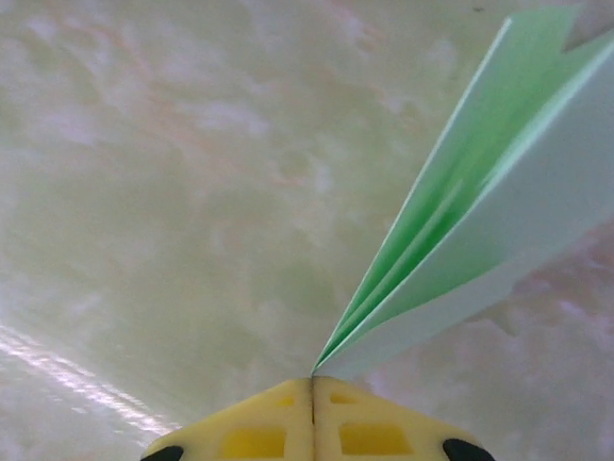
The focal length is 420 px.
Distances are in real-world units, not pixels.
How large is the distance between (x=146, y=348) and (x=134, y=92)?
3.17 inches

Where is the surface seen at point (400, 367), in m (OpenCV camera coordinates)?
(0.037, 0.054, 0.162)

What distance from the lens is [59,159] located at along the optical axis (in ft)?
0.395

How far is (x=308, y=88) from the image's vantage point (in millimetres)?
142

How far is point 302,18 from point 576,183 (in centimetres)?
14.2

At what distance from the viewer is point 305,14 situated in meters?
0.139

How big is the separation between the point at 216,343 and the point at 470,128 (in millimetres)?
128

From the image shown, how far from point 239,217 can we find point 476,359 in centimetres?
11.6

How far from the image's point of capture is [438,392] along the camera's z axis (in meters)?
0.169

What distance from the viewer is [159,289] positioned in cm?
13.2

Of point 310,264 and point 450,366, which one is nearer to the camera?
point 310,264

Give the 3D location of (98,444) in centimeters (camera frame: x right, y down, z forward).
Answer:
(-6.7, 6.8, 13.0)

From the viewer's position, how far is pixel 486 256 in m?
0.176

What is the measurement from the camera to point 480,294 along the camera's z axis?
0.567ft

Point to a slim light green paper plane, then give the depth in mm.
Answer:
(492,202), 177 mm

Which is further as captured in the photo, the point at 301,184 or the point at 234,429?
the point at 301,184

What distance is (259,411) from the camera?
2.93 inches

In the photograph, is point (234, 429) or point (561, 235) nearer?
point (234, 429)
